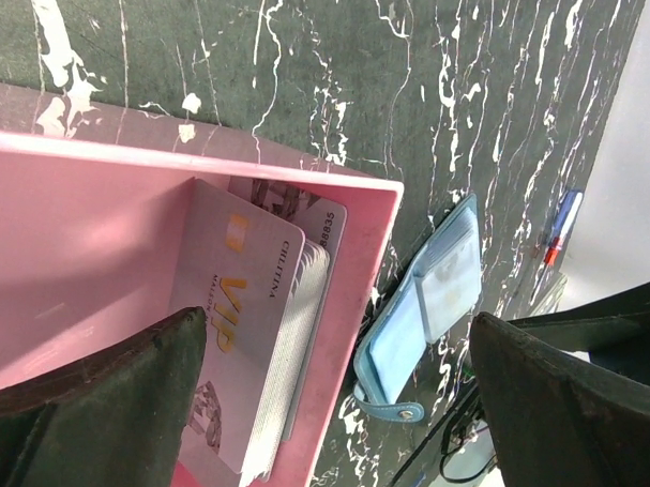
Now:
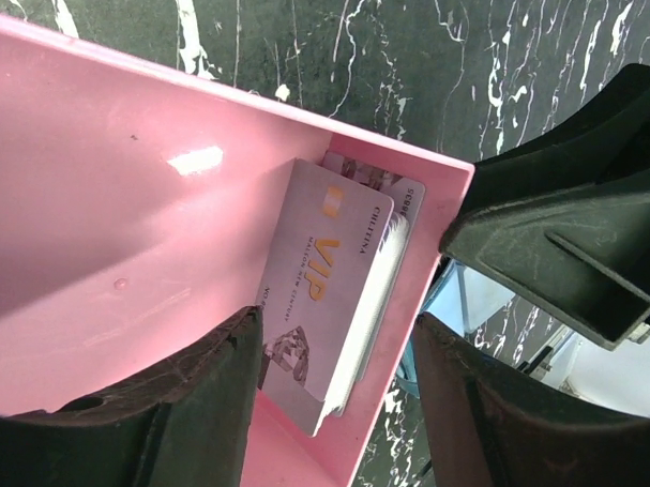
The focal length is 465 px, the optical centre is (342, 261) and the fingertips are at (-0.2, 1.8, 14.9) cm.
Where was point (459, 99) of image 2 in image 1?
[407, 100]
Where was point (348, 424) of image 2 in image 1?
out of view
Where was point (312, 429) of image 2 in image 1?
out of view
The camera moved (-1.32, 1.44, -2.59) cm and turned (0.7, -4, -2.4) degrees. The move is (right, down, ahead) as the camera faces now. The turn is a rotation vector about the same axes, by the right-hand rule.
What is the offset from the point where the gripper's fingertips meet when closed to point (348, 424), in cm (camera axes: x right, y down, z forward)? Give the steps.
Same point in image 1: out of view, so can't triangulate
Depth by eye ≈ 19.2 cm
Right of the camera = (x − centre x) × depth ÷ focal length = (348 − 342) × 19.2 ÷ 465 = 0.2 cm
Down from the camera = (y − centre y) × depth ÷ focal length = (424 − 261) × 19.2 ÷ 465 = 6.7 cm
Offset = (right, down, depth) − fingertips = (0.2, 6.7, 19.2) − (-0.2, 1.8, 14.9) = (0.4, 4.9, 4.3) cm
Is that point where the fingertips would close? no
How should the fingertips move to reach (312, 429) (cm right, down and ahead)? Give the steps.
Same point in image 1: out of view, so can't triangulate
Depth by eye ≈ 18.5 cm
Right of the camera = (x − centre x) × depth ÷ focal length = (312 − 342) × 18.5 ÷ 465 = -1.2 cm
Down from the camera = (y − centre y) × depth ÷ focal length = (429 − 261) × 18.5 ÷ 465 = 6.7 cm
Offset = (right, down, depth) − fingertips = (-1.2, 6.7, 18.5) − (-0.2, 1.8, 14.9) = (-1.0, 4.9, 3.6) cm
Is that point where the fingertips would close? no
